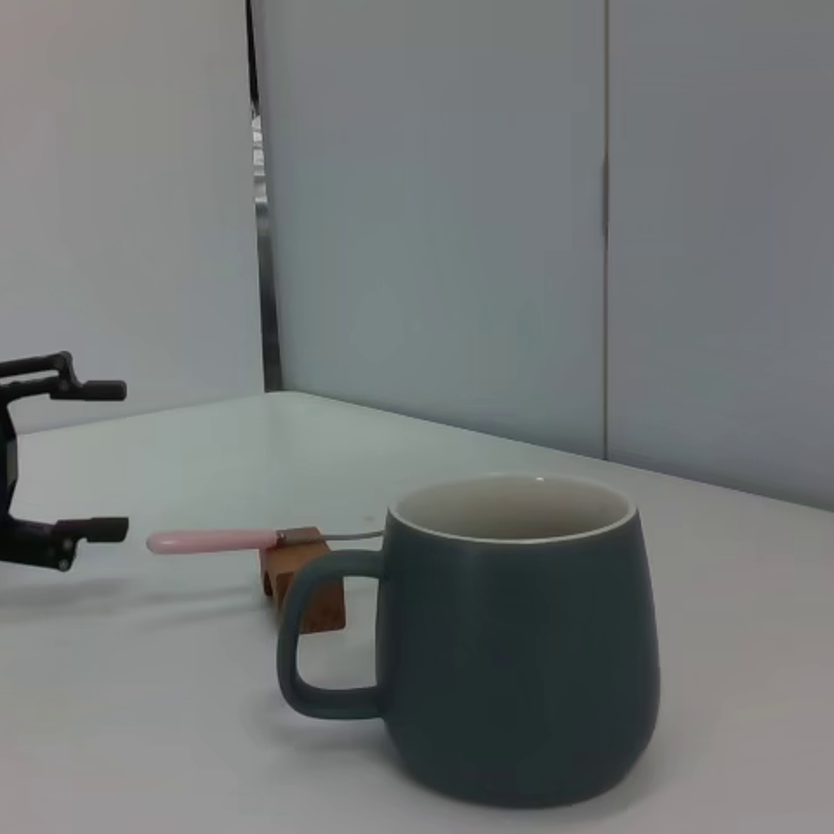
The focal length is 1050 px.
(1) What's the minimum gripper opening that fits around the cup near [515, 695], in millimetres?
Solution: Best guess: 118 millimetres.
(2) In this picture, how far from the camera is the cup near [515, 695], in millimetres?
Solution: Approximately 312 millimetres.
